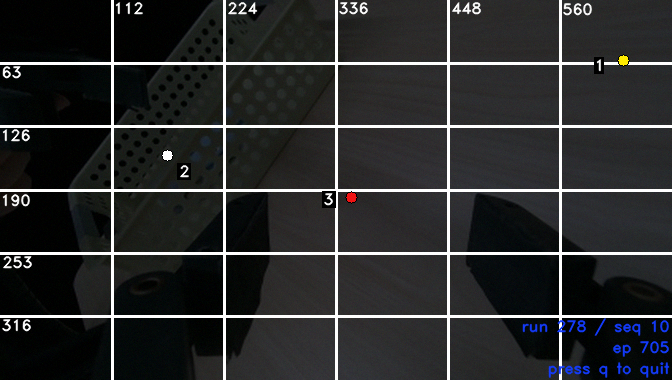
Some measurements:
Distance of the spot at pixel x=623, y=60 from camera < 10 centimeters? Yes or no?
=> No.
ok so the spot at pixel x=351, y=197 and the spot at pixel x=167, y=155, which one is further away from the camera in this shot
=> The spot at pixel x=167, y=155.
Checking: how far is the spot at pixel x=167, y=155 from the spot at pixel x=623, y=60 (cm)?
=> 46.6 centimeters.
